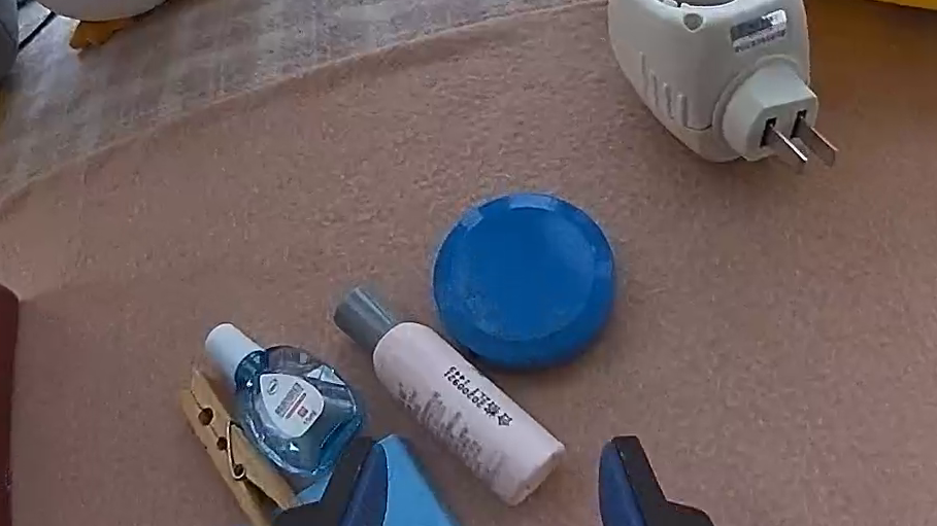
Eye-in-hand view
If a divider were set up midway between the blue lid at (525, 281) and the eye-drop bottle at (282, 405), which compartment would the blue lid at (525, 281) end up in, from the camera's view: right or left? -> Right.
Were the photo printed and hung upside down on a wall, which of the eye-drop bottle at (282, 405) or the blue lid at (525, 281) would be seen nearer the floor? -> The blue lid.
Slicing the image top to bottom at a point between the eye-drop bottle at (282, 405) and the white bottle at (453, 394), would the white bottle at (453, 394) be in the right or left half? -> Right.
